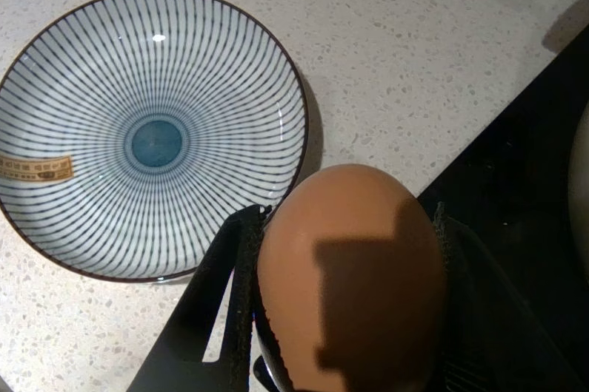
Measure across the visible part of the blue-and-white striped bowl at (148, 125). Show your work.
Actual size ≈ 17.7 cm
Endpoints: (15, 228), (269, 33)
Size in pixels = √((269 - 15)² + (228 - 33)²) = 320 px
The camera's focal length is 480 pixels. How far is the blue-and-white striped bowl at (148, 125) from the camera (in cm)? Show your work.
Depth = focal length × actual size / size in pixels = 480 × 17.7 / 320 = 26.6 cm
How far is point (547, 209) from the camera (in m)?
0.27
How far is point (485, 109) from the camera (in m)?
0.29
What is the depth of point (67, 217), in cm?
27.3
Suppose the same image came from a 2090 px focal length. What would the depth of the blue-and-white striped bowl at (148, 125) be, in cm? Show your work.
Depth = focal length × actual size / size in pixels = 2090 × 17.7 / 320 = 115.6 cm
